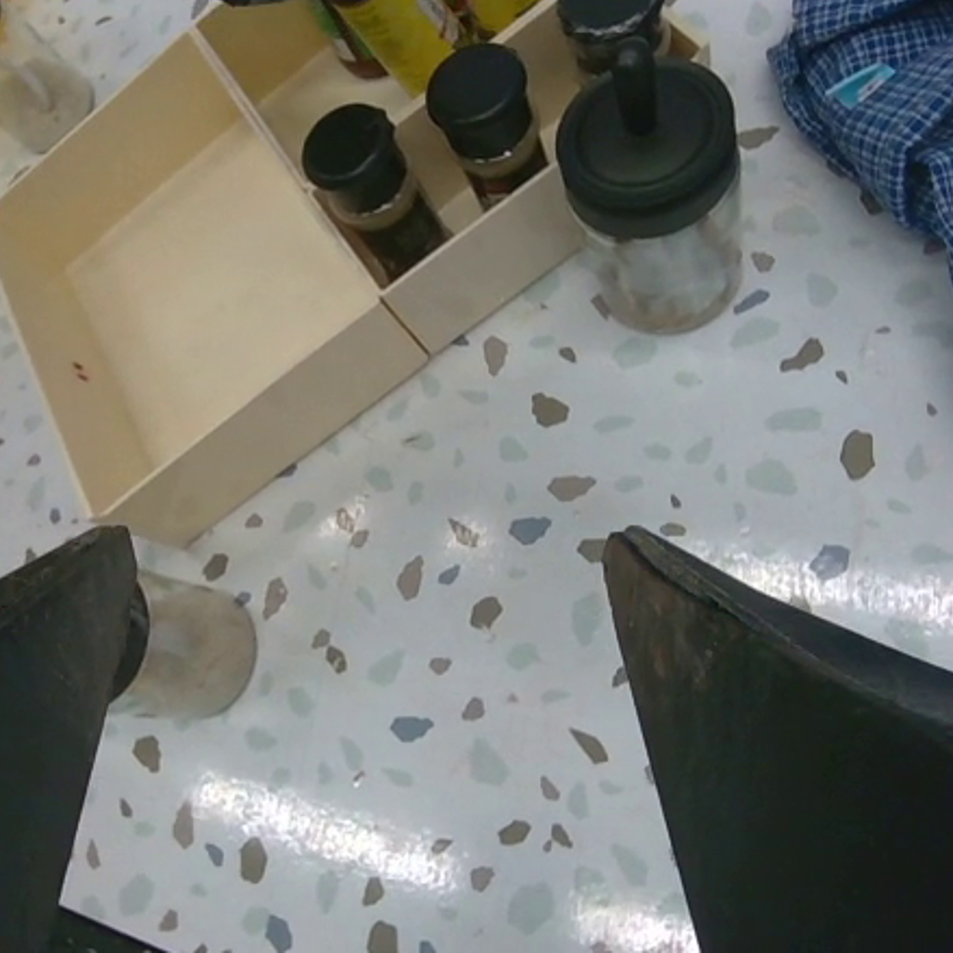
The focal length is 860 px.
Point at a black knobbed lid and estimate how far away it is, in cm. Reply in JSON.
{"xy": [647, 137], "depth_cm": 29.8}
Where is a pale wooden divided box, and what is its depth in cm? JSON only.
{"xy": [209, 328], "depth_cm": 49.4}
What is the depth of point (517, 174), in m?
0.365
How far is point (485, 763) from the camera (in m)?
0.364
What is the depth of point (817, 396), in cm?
35.5
